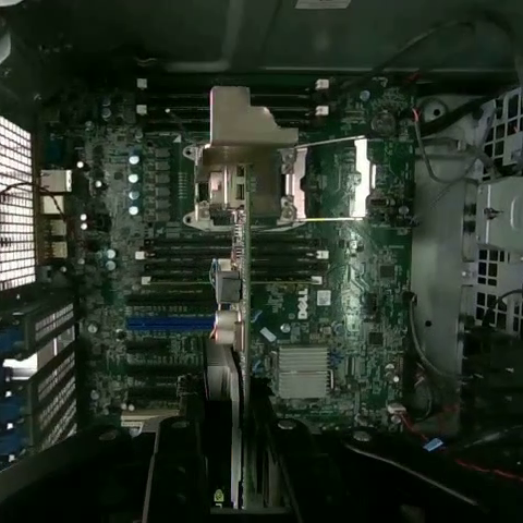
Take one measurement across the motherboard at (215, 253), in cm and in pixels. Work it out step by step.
Real span ≈ 30.3 cm
Endpoints: (46, 253), (410, 253)
Span in pixels = 410 - 46 = 364 px
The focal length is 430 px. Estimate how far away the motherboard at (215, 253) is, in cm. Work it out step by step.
Depth = focal length · real span / span in pixels = 430 · 30.3 / 364 = 35.8 cm
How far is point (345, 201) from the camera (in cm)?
35.9
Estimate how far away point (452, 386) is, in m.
0.37
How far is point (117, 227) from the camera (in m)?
0.36
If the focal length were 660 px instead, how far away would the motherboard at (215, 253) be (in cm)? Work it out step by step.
Depth = focal length · real span / span in pixels = 660 · 30.3 / 364 = 54.9 cm
